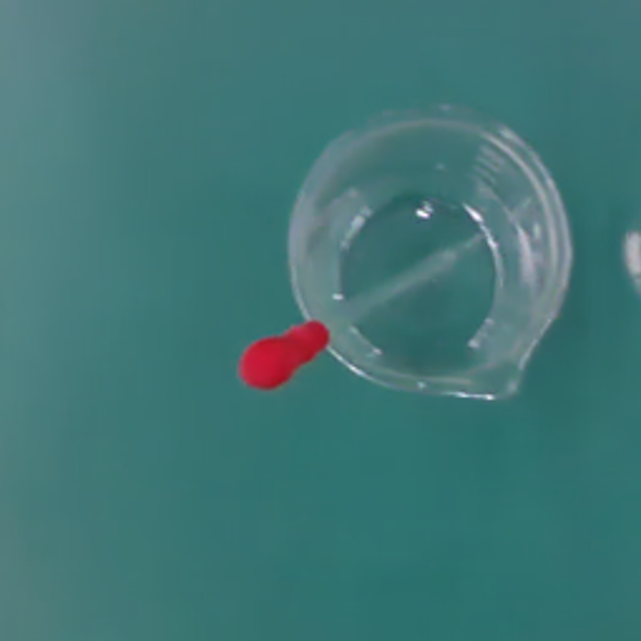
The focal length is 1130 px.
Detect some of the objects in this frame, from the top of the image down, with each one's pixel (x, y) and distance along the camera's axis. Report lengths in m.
small glass beaker: [431, 247], 0.456 m
red dropper pipette: [267, 363], 0.310 m

